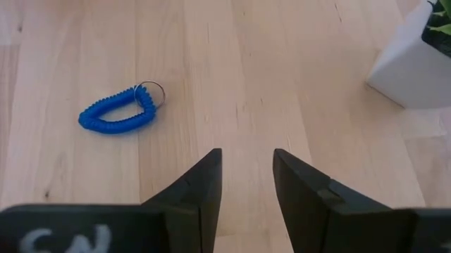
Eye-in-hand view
[request] To approach the bright blue spring keychain from its side facing away from the gripper, should you come in from the right or left, in the camera's view?
A. right B. left
[reply] B.
[request] Nudging the bright blue spring keychain sideways with fingers on its left side in the camera's view: toward the gripper or away from the gripper?
A. toward the gripper B. away from the gripper
[reply] A.
